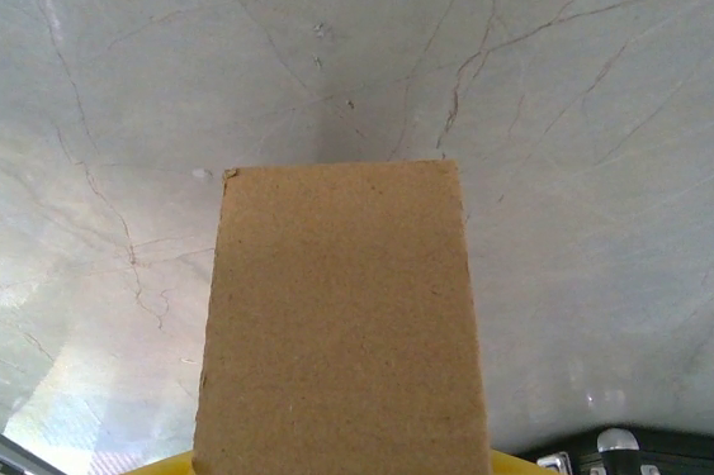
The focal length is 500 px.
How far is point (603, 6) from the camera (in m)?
0.086
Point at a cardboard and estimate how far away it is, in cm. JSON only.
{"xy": [343, 462], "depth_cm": 6.4}
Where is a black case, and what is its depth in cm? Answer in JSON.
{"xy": [681, 473], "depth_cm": 28.8}
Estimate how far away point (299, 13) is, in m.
0.090
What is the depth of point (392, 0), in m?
0.087
